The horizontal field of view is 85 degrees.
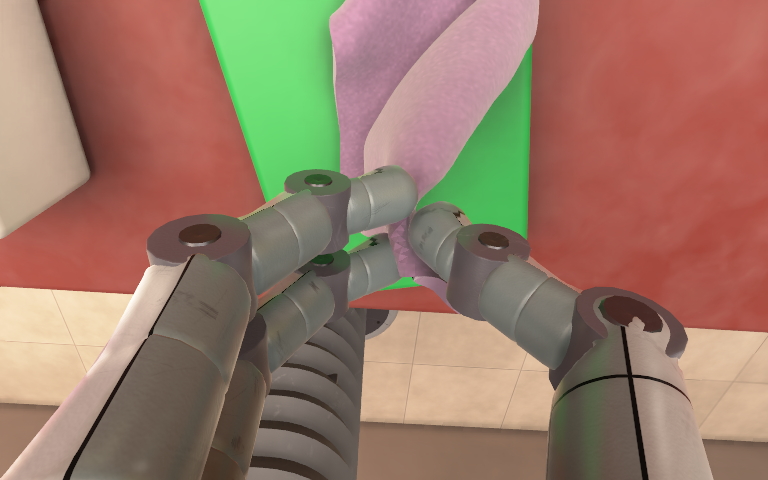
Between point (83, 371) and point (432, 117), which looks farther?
point (83, 371)

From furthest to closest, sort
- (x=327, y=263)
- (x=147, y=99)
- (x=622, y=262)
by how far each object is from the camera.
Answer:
1. (x=622, y=262)
2. (x=147, y=99)
3. (x=327, y=263)

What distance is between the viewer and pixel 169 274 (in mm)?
68

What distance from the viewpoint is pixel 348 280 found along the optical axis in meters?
0.116

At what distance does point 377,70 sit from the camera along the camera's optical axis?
21.0 cm

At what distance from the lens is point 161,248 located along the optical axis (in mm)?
72

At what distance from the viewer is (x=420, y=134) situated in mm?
137

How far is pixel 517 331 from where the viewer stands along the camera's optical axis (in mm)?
93

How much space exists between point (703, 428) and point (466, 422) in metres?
0.918

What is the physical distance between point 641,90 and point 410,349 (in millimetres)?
1245

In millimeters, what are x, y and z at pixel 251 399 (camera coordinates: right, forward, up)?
(-25, 79, -30)

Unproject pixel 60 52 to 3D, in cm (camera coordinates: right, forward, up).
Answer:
(-19.8, 25.9, 11.5)

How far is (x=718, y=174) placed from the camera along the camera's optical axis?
298 millimetres

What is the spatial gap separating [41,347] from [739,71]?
6.118 feet

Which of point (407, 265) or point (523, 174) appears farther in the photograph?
point (523, 174)

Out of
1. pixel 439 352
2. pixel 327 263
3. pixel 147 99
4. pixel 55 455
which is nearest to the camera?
pixel 55 455

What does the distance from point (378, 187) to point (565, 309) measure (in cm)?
5.2

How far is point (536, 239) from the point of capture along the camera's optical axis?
1.073 feet

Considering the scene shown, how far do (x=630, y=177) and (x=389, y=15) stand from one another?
0.693 feet

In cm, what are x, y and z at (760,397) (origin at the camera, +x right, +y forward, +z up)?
(136.8, 153.8, -57.2)

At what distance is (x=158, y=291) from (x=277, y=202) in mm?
36

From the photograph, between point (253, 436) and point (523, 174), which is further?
point (523, 174)

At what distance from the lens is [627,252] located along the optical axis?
33.3cm
